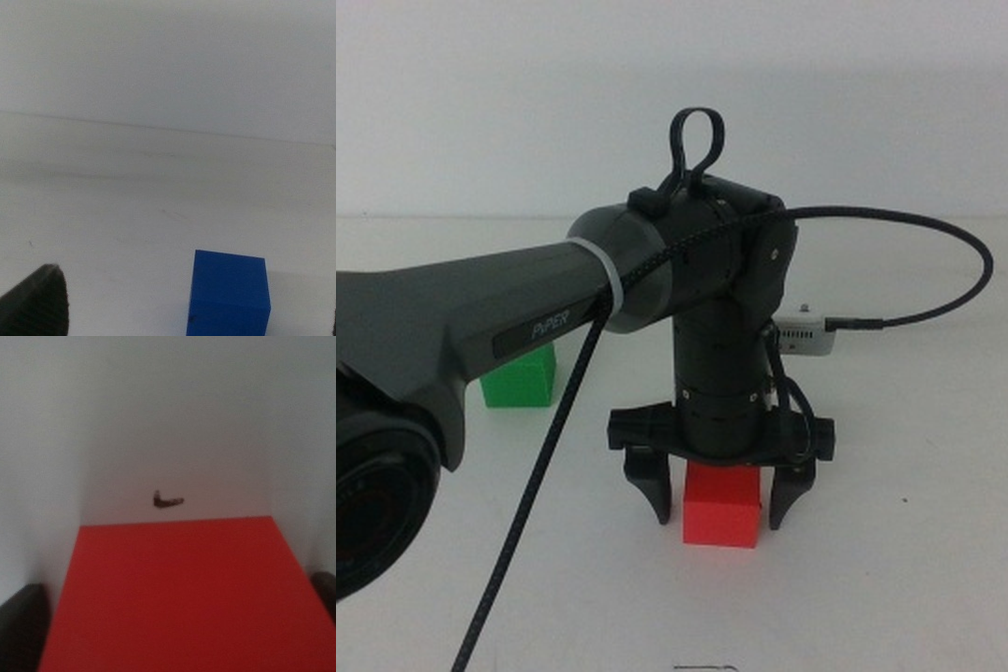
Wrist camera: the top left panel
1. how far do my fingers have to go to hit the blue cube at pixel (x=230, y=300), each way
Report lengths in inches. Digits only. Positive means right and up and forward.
[+0.9, -3.5, +4.9]
